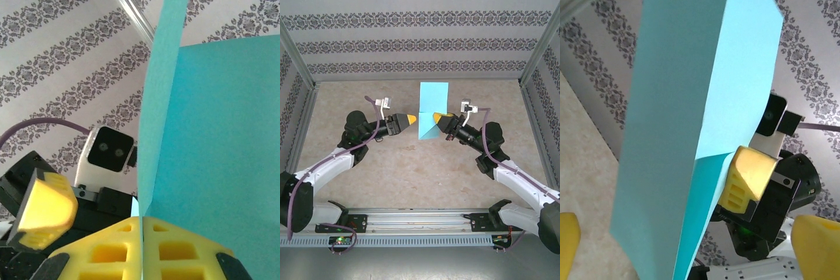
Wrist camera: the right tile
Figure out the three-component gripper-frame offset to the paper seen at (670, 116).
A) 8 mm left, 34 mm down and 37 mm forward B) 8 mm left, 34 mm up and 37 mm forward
B
